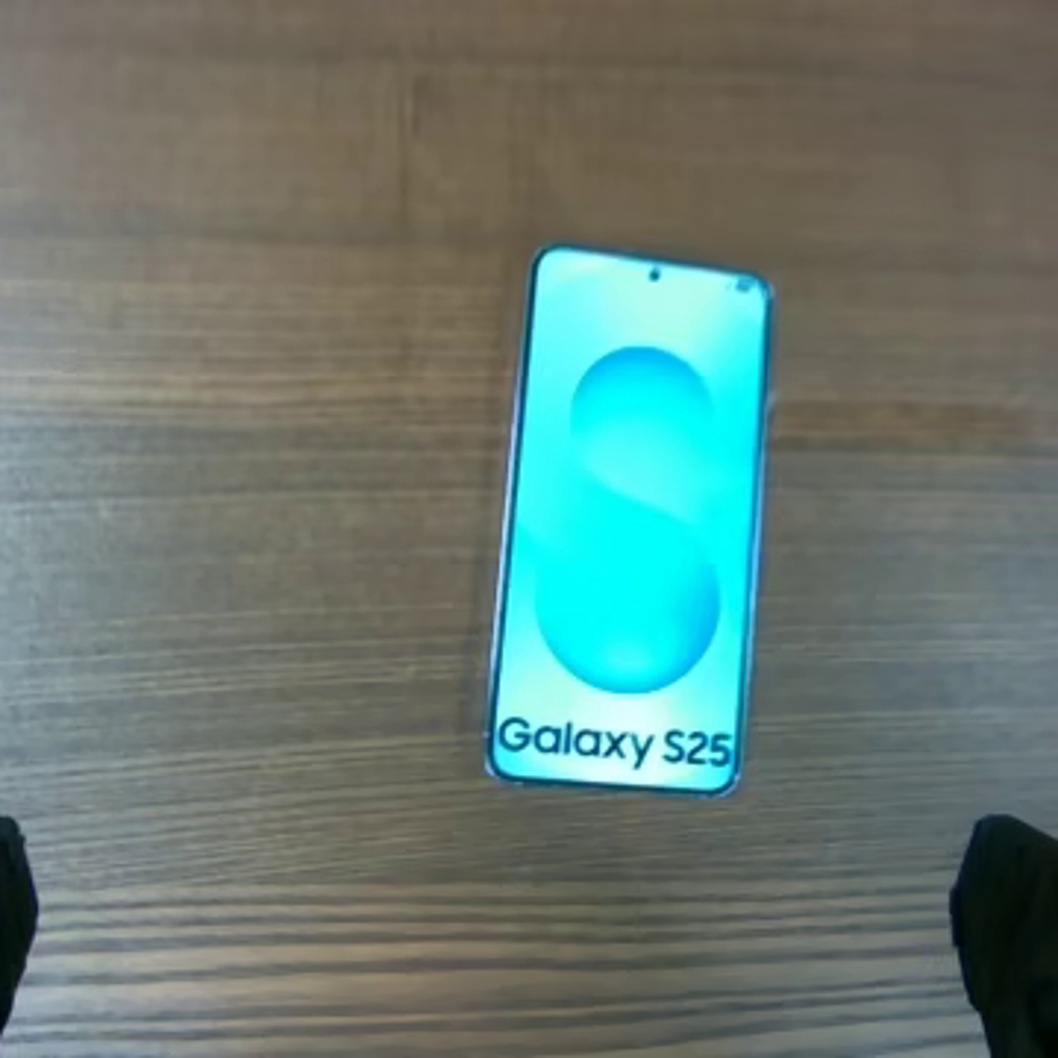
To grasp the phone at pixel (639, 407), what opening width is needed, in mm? It's about 71 millimeters across.
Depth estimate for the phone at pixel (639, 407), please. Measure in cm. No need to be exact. About 26 centimeters from the camera.
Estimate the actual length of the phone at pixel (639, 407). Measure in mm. Around 145 millimeters, longest side.
